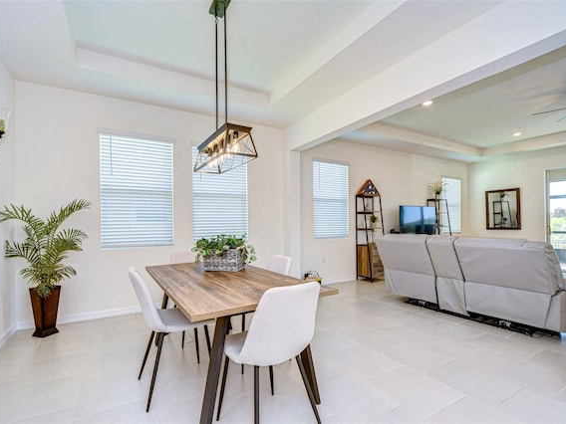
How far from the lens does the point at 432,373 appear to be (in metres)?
2.35

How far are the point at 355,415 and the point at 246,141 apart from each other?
343 cm

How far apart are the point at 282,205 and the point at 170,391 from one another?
11.2 feet

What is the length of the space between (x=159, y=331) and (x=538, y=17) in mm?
3293

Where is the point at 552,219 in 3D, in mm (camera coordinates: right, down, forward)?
(5799, 161, 6584)

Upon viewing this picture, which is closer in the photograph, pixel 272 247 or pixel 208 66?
pixel 208 66

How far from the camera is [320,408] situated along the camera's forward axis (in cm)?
189

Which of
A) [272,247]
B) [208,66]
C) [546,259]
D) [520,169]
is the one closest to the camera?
[546,259]

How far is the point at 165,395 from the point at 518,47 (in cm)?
344

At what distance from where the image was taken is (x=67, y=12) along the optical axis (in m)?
2.33

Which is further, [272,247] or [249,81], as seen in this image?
[272,247]

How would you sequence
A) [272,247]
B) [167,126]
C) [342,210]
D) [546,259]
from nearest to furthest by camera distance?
[546,259] → [167,126] → [272,247] → [342,210]

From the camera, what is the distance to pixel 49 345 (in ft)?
9.12

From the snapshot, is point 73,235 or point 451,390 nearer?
point 451,390

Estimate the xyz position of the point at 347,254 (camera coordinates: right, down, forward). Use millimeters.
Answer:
(1269, 843, 5917)

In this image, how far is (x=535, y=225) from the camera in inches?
279

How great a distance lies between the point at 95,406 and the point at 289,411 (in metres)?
1.27

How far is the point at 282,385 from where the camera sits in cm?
216

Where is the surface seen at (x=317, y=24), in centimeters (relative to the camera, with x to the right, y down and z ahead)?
(30, -167, 264)

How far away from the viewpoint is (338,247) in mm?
5788

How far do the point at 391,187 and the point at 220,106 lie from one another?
431 cm

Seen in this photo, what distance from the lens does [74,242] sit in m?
3.20

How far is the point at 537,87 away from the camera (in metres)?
3.98
